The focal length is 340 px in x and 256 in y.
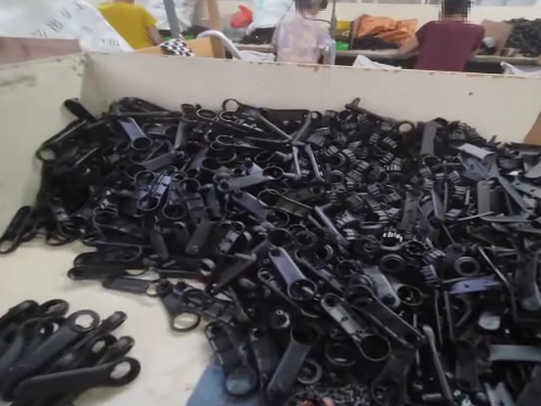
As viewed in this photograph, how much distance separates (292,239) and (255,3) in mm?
2949

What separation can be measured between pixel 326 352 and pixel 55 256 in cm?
42.7

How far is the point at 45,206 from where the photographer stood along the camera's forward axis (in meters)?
0.577

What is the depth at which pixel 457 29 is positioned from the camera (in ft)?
6.138

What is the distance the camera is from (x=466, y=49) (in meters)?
1.957

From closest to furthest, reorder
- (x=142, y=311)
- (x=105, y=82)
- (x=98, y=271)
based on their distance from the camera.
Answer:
(x=142, y=311)
(x=98, y=271)
(x=105, y=82)

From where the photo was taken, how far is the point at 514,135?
1.734 ft

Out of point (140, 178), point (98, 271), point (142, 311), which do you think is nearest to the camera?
point (142, 311)

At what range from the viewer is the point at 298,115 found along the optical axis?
1.854 feet

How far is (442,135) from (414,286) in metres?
0.308

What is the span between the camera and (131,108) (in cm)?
60.5

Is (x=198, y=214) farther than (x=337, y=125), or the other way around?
(x=337, y=125)

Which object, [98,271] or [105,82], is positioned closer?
[98,271]

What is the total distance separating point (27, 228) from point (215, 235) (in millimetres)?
302

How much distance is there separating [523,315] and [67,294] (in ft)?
1.778

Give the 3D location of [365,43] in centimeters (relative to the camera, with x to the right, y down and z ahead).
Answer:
(68.7, -151.3, 238.9)

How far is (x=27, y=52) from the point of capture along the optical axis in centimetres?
63.8

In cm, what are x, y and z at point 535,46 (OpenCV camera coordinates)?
(188.1, -146.6, 224.6)

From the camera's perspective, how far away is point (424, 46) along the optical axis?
200.6cm

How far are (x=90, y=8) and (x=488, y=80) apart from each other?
2.533 ft

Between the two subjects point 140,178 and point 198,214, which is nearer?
point 198,214

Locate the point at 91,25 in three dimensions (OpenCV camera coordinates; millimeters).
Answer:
(-364, -484, 737)

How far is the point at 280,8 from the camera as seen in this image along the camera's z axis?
2.420m
